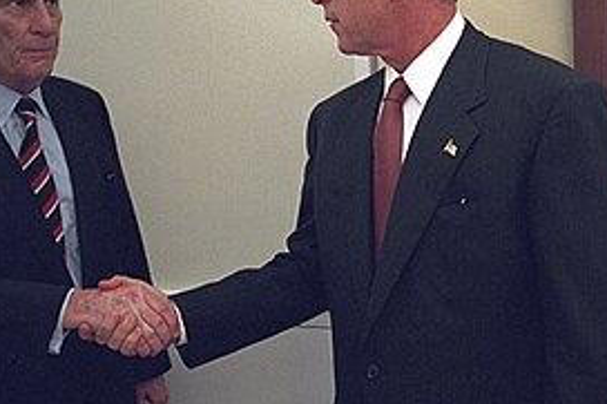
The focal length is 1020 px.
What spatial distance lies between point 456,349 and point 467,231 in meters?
0.15

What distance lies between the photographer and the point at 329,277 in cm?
144

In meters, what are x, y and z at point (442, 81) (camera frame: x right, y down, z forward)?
(0.19, -0.16, 1.34)

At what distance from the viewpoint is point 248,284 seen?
5.41 ft

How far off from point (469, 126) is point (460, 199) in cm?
10

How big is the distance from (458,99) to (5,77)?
0.78 metres

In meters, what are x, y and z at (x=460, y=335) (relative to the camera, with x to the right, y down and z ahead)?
(0.20, 0.17, 1.30)

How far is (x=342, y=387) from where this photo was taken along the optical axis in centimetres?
144

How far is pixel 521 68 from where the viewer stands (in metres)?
1.32

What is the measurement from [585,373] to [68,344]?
0.86 metres

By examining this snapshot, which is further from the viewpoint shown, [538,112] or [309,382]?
[309,382]

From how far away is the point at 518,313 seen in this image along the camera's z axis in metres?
1.30

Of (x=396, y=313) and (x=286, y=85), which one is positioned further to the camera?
(x=286, y=85)

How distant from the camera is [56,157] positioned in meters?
1.76

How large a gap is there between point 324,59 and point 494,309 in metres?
0.92

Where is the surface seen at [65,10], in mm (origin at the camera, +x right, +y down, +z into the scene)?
(-531, -433, 2352)

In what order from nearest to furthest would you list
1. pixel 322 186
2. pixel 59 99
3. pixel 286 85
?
pixel 322 186 < pixel 59 99 < pixel 286 85

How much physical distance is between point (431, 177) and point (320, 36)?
0.85 m

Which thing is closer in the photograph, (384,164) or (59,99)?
(384,164)

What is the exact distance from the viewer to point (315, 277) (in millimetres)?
1635

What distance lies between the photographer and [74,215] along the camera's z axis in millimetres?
1753

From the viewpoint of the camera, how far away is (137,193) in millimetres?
2349

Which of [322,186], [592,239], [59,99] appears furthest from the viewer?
[59,99]
